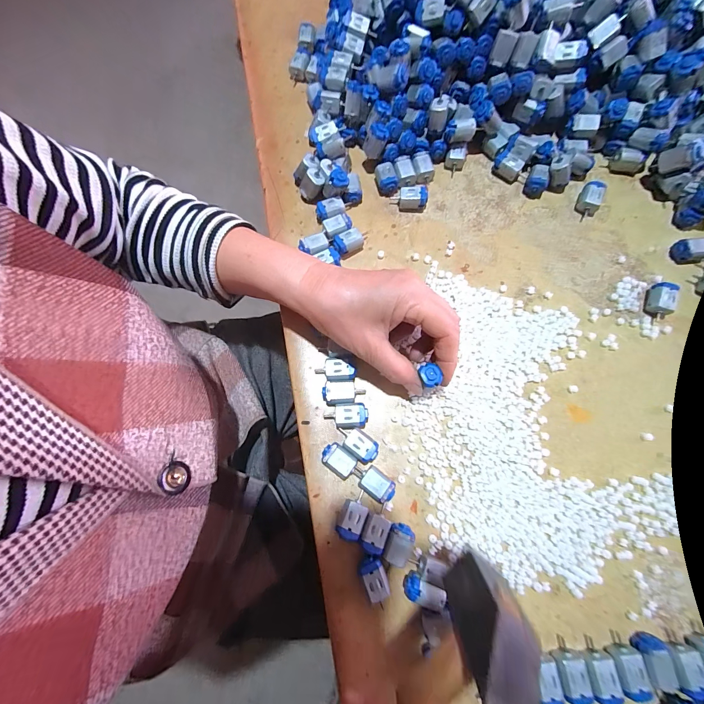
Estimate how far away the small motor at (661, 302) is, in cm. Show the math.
Endpoints: (644, 300), (678, 300)
True size ≈ 3.1 cm
Size in the image = 678 - 644 = 34 px
Focal length ≈ 330 px
Distance = focal length · true size / size in the image = 330 · 3.1 / 34 = 30.1 cm
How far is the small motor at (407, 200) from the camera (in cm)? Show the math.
Endpoints: (390, 199), (428, 199)
True size ≈ 3.8 cm
Size in the image = 428 - 390 = 38 px
Distance = focal length · true size / size in the image = 330 · 3.8 / 38 = 33.0 cm
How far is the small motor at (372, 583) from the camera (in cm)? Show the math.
Endpoints: (365, 556), (383, 603)
True size ≈ 3.7 cm
Size in the image = √((383 - 365)² + (603 - 556)²) = 50 px
Distance = focal length · true size / size in the image = 330 · 3.7 / 50 = 24.4 cm
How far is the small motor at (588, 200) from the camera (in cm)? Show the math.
Endpoints: (601, 181), (581, 221)
True size ≈ 4.3 cm
Size in the image = √((601 - 581)² + (221 - 181)²) = 45 px
Distance = focal length · true size / size in the image = 330 · 4.3 / 45 = 31.5 cm
